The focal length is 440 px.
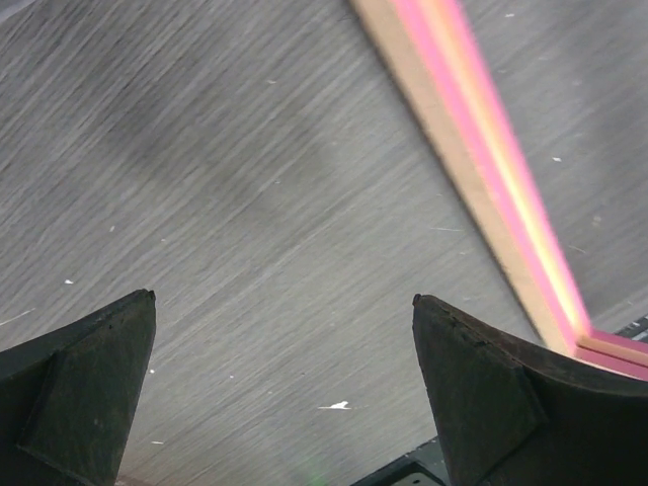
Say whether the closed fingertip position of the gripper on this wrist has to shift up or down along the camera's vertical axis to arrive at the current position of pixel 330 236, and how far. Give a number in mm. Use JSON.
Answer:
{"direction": "up", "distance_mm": 22}

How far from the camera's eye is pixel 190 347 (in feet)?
0.768

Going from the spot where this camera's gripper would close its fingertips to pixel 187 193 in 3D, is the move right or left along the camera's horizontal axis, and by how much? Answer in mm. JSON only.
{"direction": "left", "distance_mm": 44}

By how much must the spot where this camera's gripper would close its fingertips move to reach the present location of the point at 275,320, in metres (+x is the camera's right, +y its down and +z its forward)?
(-0.012, 0.024, 0.090)

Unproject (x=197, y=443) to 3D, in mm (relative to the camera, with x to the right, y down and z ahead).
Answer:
(-85, 135, 285)

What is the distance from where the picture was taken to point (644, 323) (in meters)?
0.325

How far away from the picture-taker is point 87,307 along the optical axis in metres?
0.203

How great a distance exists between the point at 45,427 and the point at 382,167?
0.530ft

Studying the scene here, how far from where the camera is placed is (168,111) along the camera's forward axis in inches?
6.41

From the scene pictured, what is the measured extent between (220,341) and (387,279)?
9.8 cm

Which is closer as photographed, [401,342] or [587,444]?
[587,444]

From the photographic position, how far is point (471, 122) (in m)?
0.193

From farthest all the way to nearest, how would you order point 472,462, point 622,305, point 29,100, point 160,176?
point 622,305 > point 160,176 > point 29,100 > point 472,462

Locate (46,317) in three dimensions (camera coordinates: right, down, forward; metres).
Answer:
(-0.135, 0.036, 0.200)

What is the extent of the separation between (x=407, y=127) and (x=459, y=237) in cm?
7.3

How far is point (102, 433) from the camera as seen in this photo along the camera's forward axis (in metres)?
0.102

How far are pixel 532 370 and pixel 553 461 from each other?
15 millimetres

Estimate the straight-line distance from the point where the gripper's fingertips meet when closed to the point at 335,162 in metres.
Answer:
0.073

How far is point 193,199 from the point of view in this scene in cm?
18.6

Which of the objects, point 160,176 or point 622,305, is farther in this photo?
point 622,305

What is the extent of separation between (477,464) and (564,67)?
0.561 ft

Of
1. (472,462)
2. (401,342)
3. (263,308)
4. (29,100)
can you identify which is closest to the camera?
(472,462)

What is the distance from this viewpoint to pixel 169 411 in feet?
0.853

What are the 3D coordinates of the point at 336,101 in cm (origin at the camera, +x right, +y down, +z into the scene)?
(0.5, -5.7, 17.8)

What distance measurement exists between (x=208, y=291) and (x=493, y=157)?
0.492ft

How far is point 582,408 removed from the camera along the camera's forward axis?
6.6 cm

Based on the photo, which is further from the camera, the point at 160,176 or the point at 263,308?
the point at 263,308
